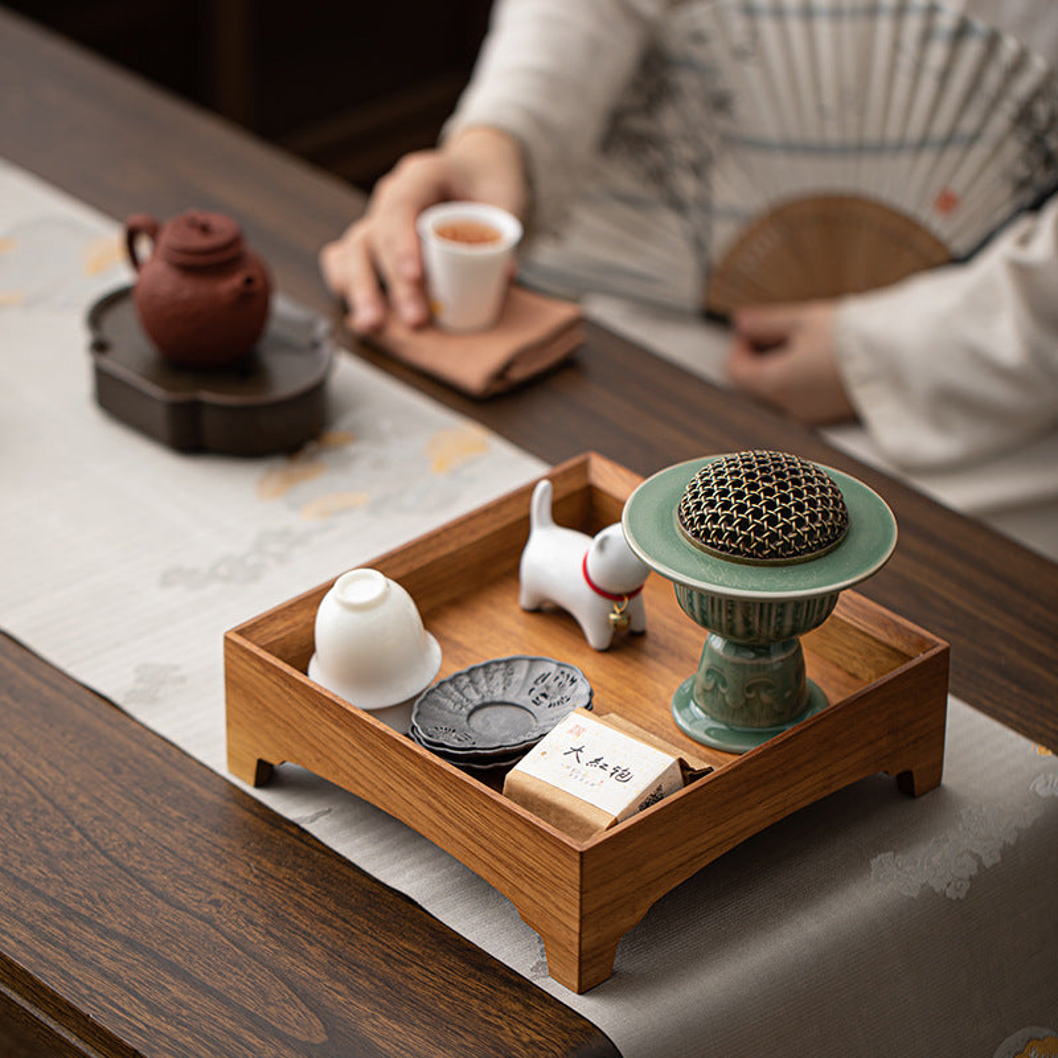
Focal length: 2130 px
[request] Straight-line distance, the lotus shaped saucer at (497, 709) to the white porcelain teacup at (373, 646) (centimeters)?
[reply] about 6.7 cm
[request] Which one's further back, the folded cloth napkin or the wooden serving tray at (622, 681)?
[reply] the folded cloth napkin
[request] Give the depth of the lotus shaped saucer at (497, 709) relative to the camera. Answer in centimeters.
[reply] about 101.4 cm
